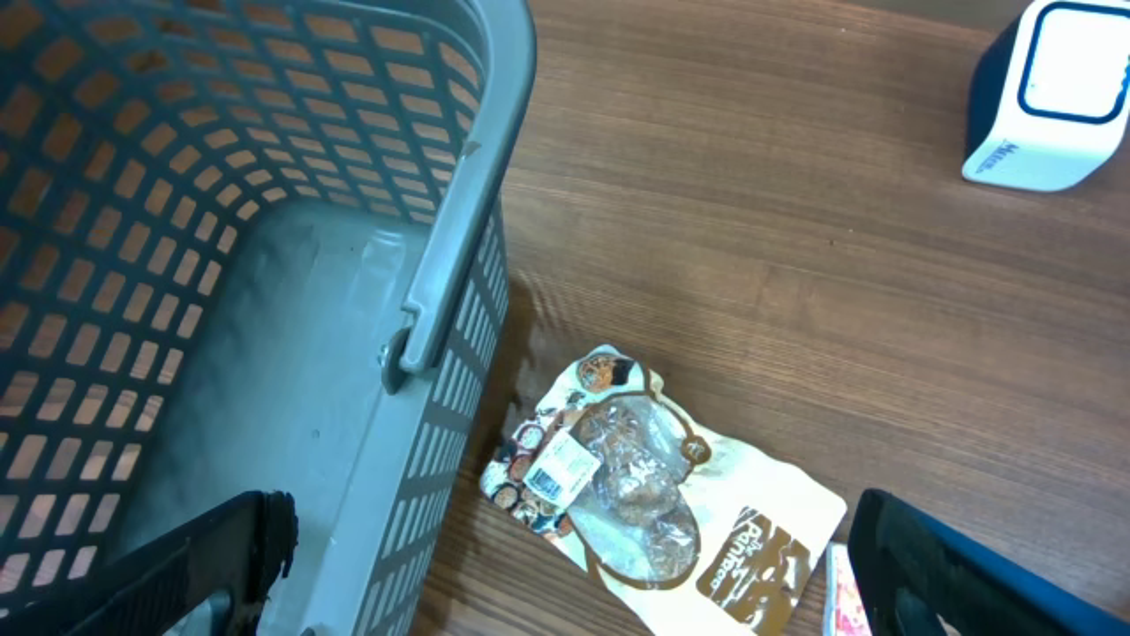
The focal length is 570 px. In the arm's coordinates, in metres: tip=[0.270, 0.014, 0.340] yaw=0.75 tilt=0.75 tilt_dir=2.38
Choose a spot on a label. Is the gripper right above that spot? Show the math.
Label: pixel (562, 470)
Spot straight below the gripper: (590, 498)
Error right in the image ≈ -0.020 m
Error up in the image ≈ 0.020 m
Image right, in the arm's axes = (cos(yaw), sin(yaw)) = (cos(0.75), sin(0.75)) = (0.732, 0.682)
Image up, in the arm's axes = (-sin(yaw), cos(yaw)) = (-0.682, 0.732)
Move = error right * image right + error up * image up = -0.020 * (0.732, 0.682) + 0.020 * (-0.682, 0.732) = (-0.028, 0.001) m
Goal = tip + move = (0.270, 0.014) + (-0.028, 0.001) = (0.242, 0.015) m
Length of the move = sqrt((-0.028)^2 + 0.001^2) = 0.028 m
Lined up (within 0.02 m)? 0.028 >= 0.02, so no
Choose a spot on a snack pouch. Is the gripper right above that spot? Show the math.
Snack pouch: pixel (693, 522)
Spot straight below the gripper: (590, 498)
Error right in the image ≈ 0.072 m
Error up in the image ≈ -0.015 m
Image right, in the arm's axes = (cos(yaw), sin(yaw)) = (cos(0.75), sin(0.75)) = (0.732, 0.682)
Image up, in the arm's axes = (-sin(yaw), cos(yaw)) = (-0.682, 0.732)
Move = error right * image right + error up * image up = 0.072 * (0.732, 0.682) + (-0.015) * (-0.682, 0.732) = (0.063, 0.038) m
Goal = tip + move = (0.270, 0.014) + (0.063, 0.038) = (0.333, 0.052) m
Length of the move = sqrt(0.063^2 + 0.038^2) = 0.074 m
Lined up (within 0.02 m)? 0.074 >= 0.02, so no
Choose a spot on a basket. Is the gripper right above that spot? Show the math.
Basket: pixel (256, 143)
Spot straight below the gripper: (590, 498)
Error right in the image ≈ -0.237 m
Error up in the image ≈ 0.241 m
Image right, in the arm's axes = (cos(yaw), sin(yaw)) = (cos(0.75), sin(0.75)) = (0.732, 0.682)
Image up, in the arm's axes = (-sin(yaw), cos(yaw)) = (-0.682, 0.732)
Move = error right * image right + error up * image up = -0.237 * (0.732, 0.682) + 0.241 * (-0.682, 0.732) = (-0.338, 0.015) m
Goal = tip + move = (0.270, 0.014) + (-0.338, 0.015) = (-0.068, 0.029) m
Length of the move = sqrt((-0.338)^2 + 0.015^2) = 0.338 m
Lined up (within 0.02 m)? 0.338 >= 0.02, so no
